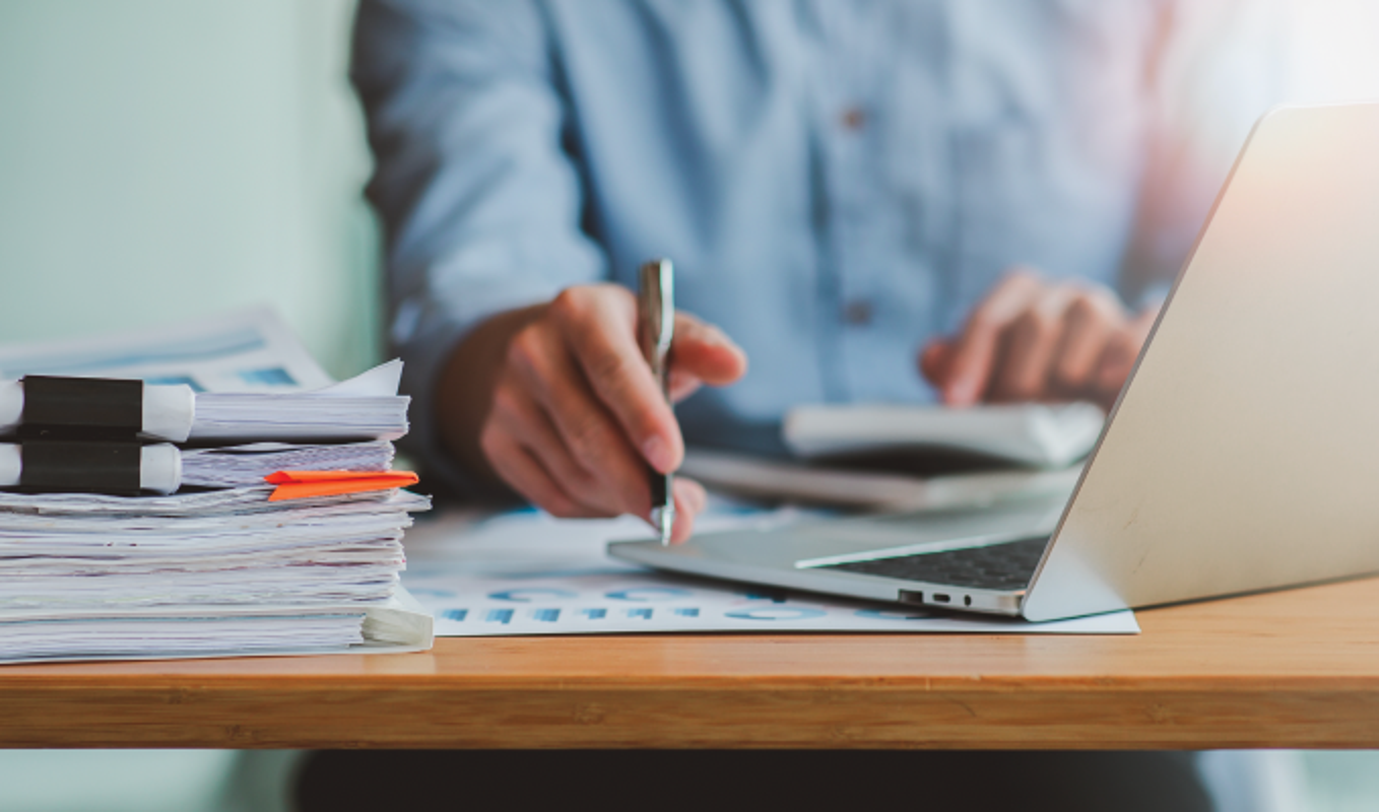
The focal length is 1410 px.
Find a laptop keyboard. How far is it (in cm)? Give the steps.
Pixel: (961, 565)
Endpoints: (823, 569), (1038, 561)
Size in the image = √((1038 − 823)² + (569 − 561)²) = 215 px
Real size ≈ 8.8 cm
Distance = focal length × real size / size in the image = 1410 × 8.8 / 215 = 57.7 cm
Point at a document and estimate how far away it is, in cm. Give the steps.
Pixel: (628, 595)
Endpoints: (409, 565), (1134, 632)
Size in the image = √((1134 − 409)² + (632 − 565)²) = 728 px
Real size ≈ 31.4 cm
Distance = focal length × real size / size in the image = 1410 × 31.4 / 728 = 60.8 cm
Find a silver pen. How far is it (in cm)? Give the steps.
Pixel: (661, 370)
Endpoints: (654, 260), (663, 543)
Size in the image = √((663 − 654)² + (543 − 260)²) = 283 px
Real size ≈ 12.7 cm
Distance = focal length × real size / size in the image = 1410 × 12.7 / 283 = 63.3 cm
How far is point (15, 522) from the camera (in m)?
0.49
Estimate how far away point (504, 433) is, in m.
0.74
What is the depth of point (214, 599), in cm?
50.5
